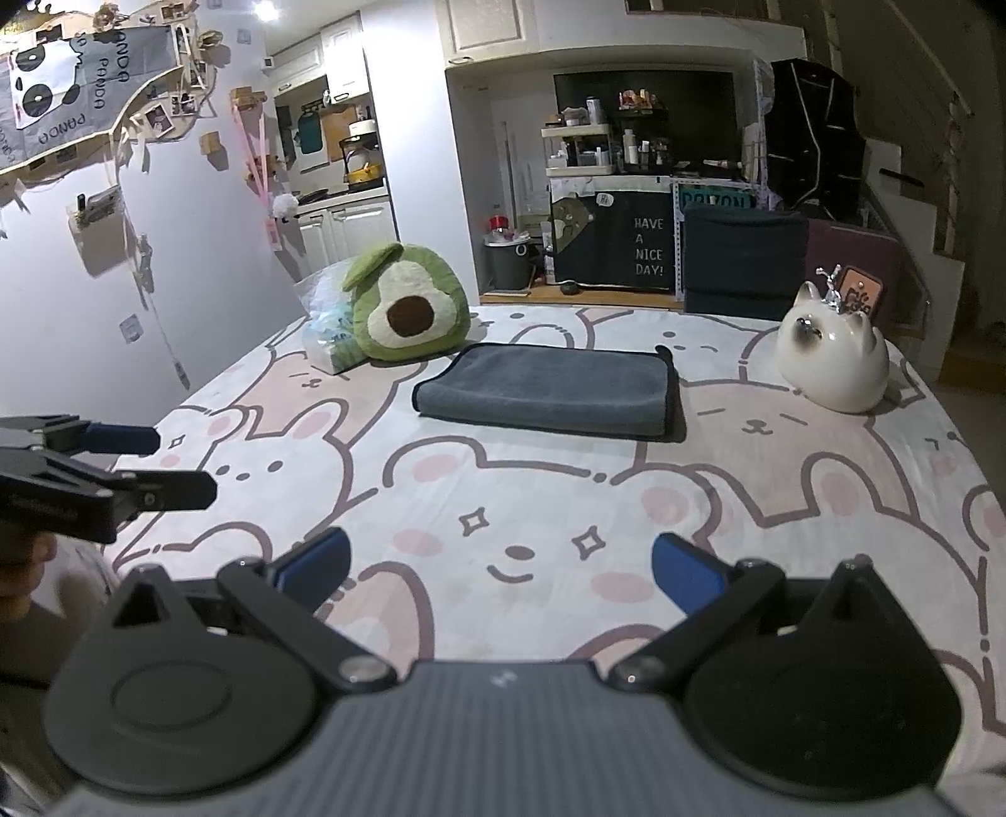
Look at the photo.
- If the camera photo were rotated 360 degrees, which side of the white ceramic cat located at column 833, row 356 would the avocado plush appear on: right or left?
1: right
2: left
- 2
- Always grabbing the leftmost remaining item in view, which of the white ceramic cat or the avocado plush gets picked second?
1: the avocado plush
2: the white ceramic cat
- 2
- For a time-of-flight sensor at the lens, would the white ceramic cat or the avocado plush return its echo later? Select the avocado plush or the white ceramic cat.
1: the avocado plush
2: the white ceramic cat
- 1
